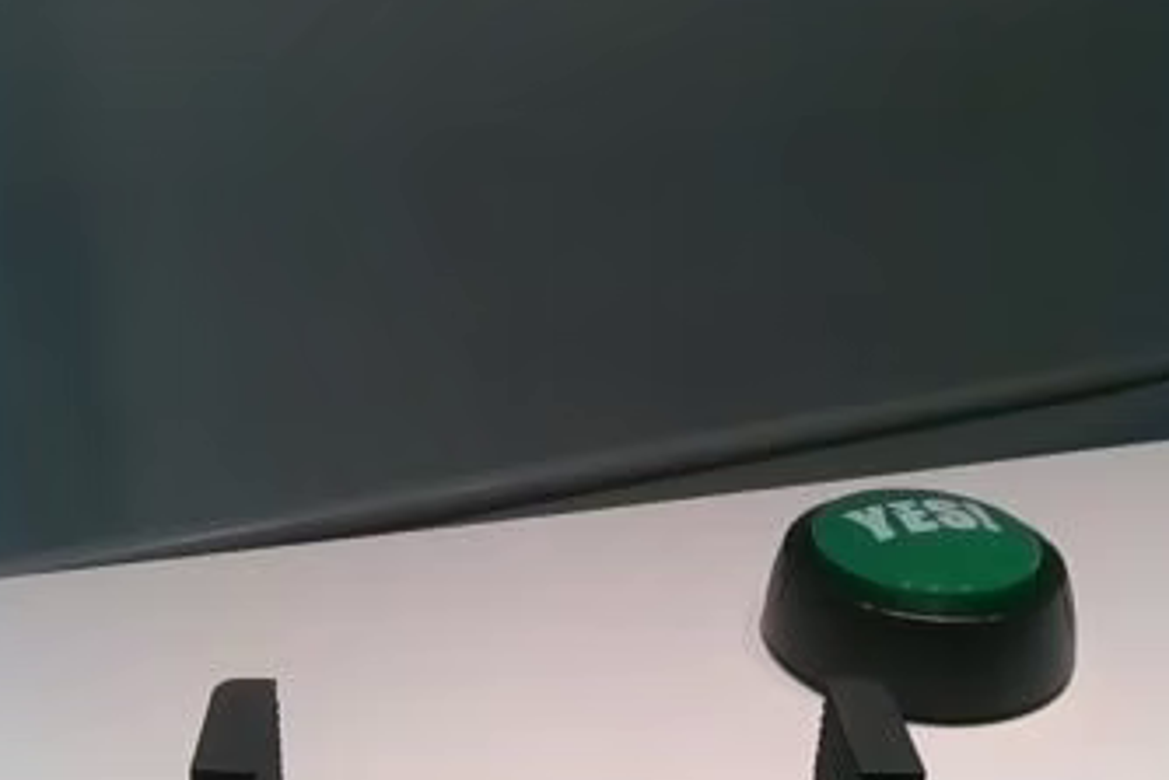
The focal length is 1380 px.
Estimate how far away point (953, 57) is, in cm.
96.7
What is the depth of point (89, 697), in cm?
38.1
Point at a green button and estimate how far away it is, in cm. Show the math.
Position in the image: (922, 550)
Endpoints: (811, 538), (1040, 566)
Span in pixels = √((1040 − 811)² + (566 − 538)²) = 231 px
True span ≈ 6.1 cm
Distance = focal length × true span / span in pixels = 1380 × 6.1 / 231 = 36.4 cm
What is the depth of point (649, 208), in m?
0.92
